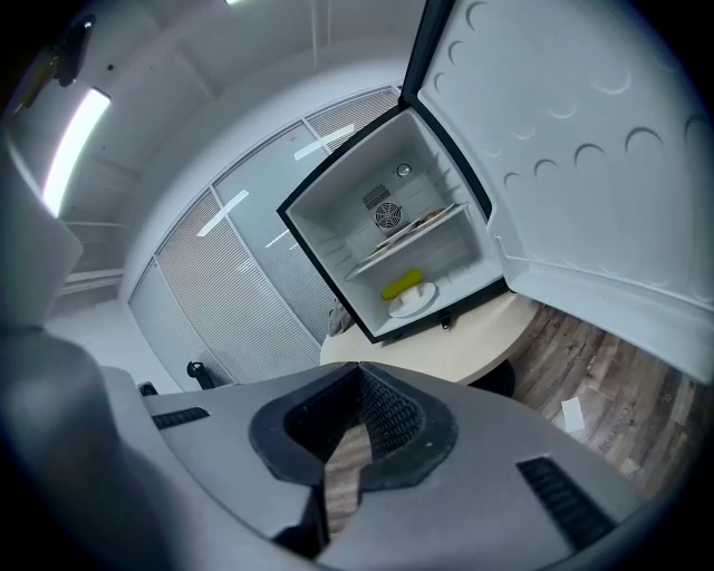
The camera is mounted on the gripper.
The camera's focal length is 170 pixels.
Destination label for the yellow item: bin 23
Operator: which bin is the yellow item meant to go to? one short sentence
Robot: The yellow item goes to bin 23.
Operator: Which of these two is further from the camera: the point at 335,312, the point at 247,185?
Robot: the point at 247,185
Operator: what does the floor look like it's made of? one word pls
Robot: Wood
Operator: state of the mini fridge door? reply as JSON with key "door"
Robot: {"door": "open"}
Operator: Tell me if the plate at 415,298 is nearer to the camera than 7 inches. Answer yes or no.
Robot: no
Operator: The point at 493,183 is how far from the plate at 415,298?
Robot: 13.3 inches
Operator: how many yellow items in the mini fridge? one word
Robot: One
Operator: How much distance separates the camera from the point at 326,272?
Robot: 16.9 inches
